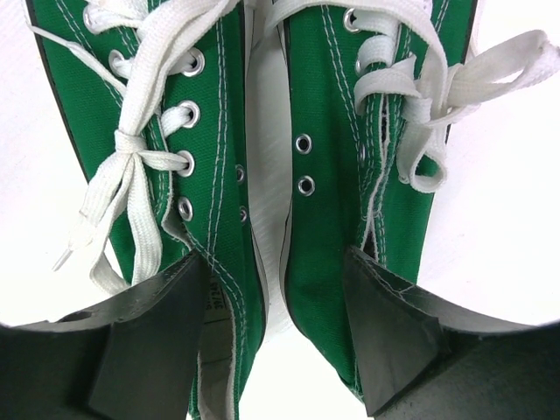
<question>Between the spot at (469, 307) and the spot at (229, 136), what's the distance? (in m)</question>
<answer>0.179m</answer>
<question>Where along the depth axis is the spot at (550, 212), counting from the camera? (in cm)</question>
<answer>19.5cm</answer>
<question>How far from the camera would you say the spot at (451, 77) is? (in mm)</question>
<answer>128mm</answer>
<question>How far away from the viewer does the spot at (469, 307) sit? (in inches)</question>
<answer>8.2in</answer>
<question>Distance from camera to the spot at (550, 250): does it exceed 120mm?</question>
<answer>Yep</answer>
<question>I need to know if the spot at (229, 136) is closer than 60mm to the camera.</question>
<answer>Nope</answer>
